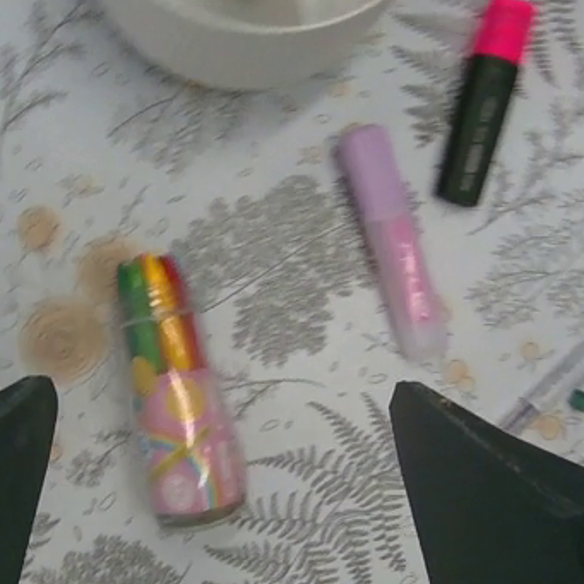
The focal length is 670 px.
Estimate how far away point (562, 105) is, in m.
0.352
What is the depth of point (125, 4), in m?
0.259
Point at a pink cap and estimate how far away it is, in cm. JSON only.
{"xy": [506, 23], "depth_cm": 33.1}
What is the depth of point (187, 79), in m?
0.304
